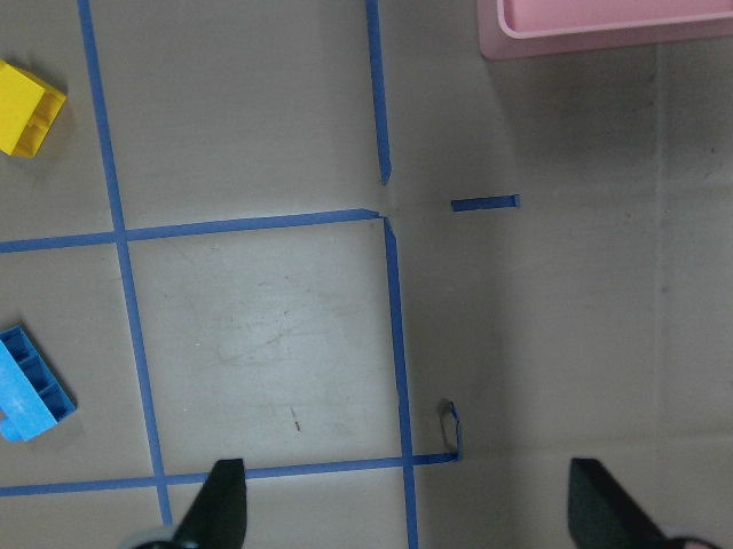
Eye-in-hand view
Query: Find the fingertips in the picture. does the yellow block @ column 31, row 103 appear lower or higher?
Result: The yellow block @ column 31, row 103 is higher in the picture.
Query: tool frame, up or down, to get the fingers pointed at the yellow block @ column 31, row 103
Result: Move the gripper up.
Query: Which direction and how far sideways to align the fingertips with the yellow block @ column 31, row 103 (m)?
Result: It's 0.287 m to the left.
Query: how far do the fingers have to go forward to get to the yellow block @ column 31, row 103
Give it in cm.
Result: 28.5 cm more.
